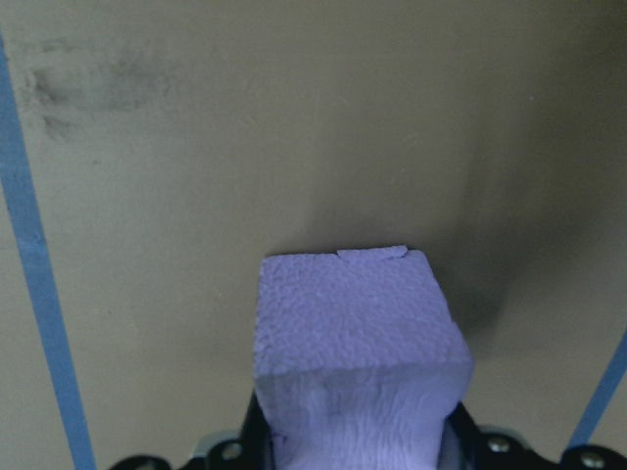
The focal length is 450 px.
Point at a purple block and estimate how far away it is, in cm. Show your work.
Position in the image: (364, 361)
Edge pixels: (255, 358), (470, 358)
Size in the image = 470 − 255 = 215 px
True size ≈ 5.8 cm
Distance from the camera = focal length × true size ÷ size in the image = 450 × 5.8 ÷ 215 = 12.1 cm
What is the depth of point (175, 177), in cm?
15.0
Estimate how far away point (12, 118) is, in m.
0.138
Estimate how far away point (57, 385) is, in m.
0.190
